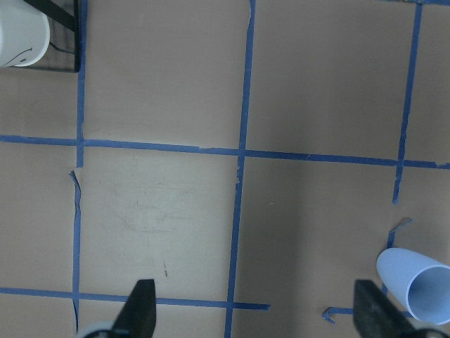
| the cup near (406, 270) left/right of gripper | Right. |
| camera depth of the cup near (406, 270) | 429 mm. |
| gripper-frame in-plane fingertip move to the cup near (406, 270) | Right 225 mm, down 103 mm. |
